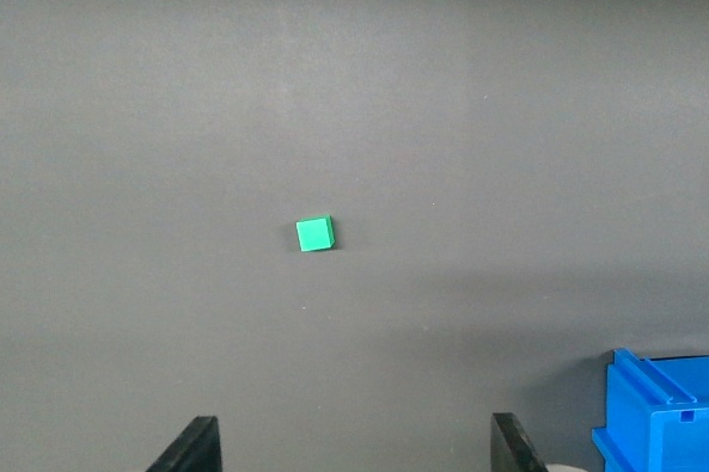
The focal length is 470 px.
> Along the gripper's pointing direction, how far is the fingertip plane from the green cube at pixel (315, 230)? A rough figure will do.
40 centimeters.
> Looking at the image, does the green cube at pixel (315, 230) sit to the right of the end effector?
No.
